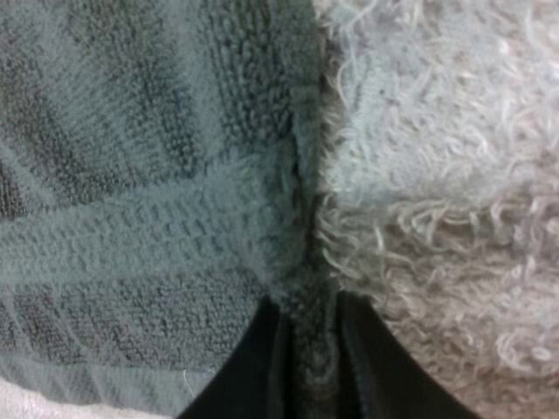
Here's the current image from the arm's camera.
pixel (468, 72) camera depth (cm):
10
